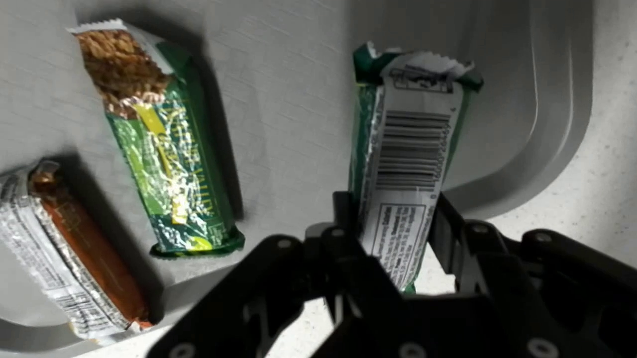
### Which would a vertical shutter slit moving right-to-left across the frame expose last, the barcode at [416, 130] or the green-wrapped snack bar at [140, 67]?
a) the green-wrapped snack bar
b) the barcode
a)

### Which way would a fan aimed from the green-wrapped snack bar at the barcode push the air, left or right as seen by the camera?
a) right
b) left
a)

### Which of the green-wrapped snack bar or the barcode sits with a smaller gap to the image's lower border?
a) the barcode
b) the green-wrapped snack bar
a)

